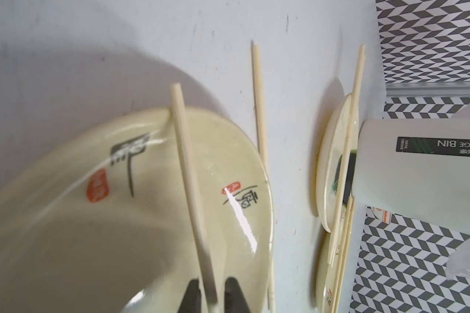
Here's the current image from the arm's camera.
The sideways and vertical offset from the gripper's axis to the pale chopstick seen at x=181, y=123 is 1 cm to the left and 6 cm up.
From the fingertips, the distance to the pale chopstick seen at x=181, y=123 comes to 6 cm.
